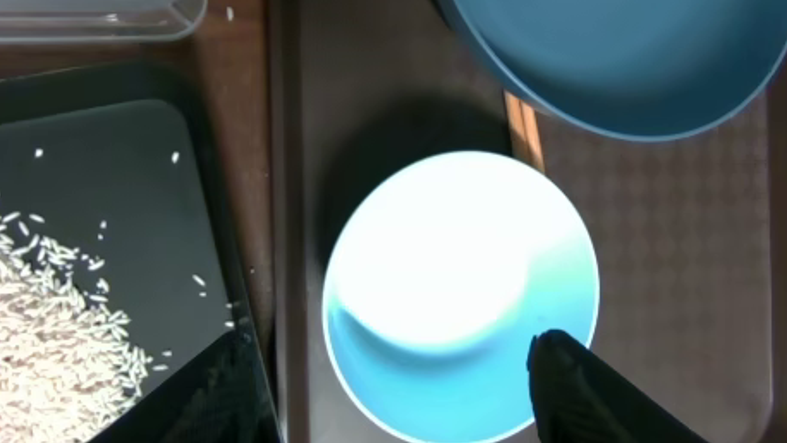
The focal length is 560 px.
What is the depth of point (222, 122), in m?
0.246
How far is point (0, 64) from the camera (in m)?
0.223
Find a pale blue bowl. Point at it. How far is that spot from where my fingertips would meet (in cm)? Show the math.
Where the fingertips would meet: at (385, 360), depth: about 9.5 cm
Pale blue bowl: at (457, 289), depth: about 26.8 cm
Forward = object depth - fingertip depth = 26.8 - 9.5 = 17.3 cm
Right of the fingertips: about 3.3 cm
Down from the fingertips: about 2.7 cm
Distance = sqrt(forward^2 + right^2 + down^2) = sqrt(17.3^2 + 3.3^2 + 2.7^2) = 17.8 cm
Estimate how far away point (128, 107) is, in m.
0.237
